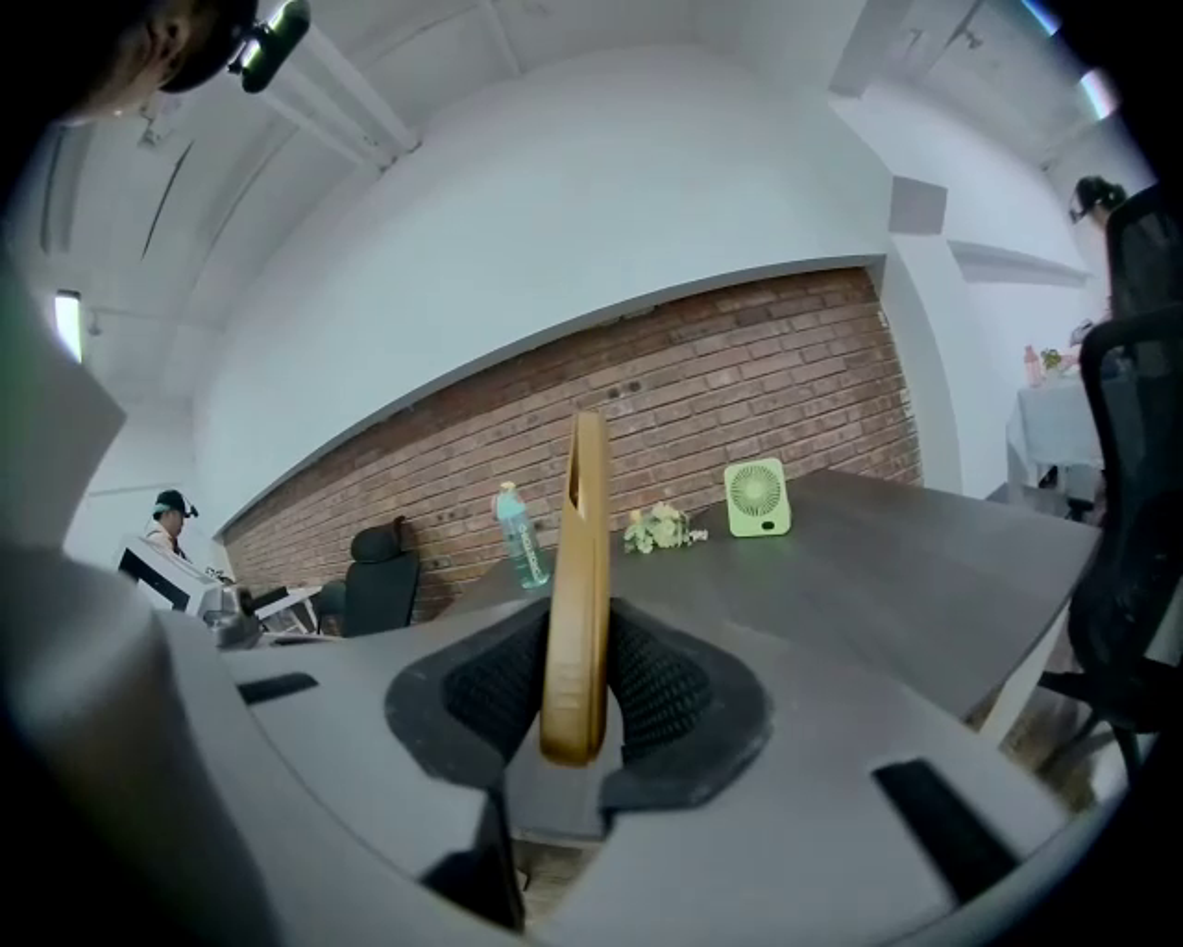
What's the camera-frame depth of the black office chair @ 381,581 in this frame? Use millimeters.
885 mm

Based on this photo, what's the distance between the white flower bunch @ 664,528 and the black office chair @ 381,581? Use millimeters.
1049 mm

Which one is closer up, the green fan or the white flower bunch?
the green fan

